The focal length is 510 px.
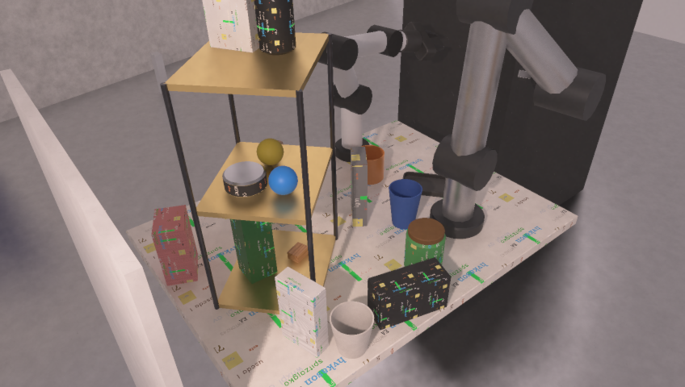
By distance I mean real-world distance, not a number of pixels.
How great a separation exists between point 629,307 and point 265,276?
5.481 ft

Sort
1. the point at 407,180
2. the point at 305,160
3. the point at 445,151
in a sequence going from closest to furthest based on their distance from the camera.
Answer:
the point at 305,160, the point at 445,151, the point at 407,180

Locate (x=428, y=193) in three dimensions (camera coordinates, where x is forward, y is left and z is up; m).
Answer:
(1.435, -0.241, 0.001)

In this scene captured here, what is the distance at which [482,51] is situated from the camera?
3.449 ft

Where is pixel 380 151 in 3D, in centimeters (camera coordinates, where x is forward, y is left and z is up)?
(150.4, -11.0, 12.2)

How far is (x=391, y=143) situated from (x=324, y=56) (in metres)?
0.430

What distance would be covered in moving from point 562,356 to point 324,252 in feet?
3.932

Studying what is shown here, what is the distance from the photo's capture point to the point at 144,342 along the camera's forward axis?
663mm

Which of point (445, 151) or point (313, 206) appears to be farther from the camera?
point (445, 151)

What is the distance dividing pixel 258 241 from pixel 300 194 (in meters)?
0.178

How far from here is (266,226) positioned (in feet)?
3.612

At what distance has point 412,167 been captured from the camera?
1.562 m

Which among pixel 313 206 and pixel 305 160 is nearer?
pixel 305 160

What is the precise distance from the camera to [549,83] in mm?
1097

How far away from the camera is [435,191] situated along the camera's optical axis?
1.453 m

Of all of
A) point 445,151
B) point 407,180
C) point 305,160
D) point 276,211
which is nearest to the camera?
point 305,160

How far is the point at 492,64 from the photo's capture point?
3.490 ft

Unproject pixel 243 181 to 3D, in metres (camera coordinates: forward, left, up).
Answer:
(0.981, 0.189, 0.024)

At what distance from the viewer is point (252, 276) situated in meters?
1.148

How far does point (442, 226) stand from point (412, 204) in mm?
139

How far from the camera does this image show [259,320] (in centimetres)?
109.1

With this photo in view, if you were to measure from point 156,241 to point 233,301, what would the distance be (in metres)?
0.210
